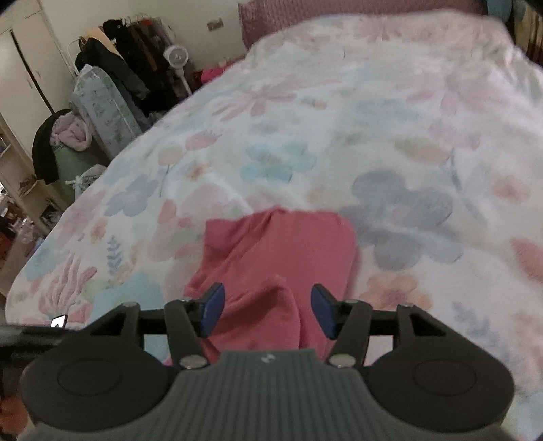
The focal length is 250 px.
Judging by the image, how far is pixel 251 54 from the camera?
144.3 cm

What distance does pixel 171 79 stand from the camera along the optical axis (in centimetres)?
206.5

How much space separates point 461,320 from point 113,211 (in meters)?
0.730

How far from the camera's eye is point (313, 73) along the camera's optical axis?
2.730ft

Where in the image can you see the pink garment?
[281,247]

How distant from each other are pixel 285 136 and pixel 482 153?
0.418 meters

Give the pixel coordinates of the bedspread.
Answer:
(374, 118)

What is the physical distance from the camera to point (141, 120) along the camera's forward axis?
1.872m

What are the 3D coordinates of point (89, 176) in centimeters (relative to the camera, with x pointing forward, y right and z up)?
(151.7, -133.1, 39.2)

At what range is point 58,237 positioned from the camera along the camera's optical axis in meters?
0.627

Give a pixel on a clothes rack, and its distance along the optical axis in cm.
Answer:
(129,58), 167.9 cm

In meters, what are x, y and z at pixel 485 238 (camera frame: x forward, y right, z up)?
(0.241, 0.276, -0.011)

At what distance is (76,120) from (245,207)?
1.991 meters

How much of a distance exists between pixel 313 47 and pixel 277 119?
0.926 meters

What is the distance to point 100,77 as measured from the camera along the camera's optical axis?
1415 millimetres

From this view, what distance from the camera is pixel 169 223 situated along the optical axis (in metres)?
0.454

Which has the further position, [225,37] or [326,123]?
[225,37]

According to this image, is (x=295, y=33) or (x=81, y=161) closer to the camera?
(x=295, y=33)

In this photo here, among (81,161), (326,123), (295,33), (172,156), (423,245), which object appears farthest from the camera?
(81,161)

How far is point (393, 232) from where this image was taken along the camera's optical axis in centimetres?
30.2
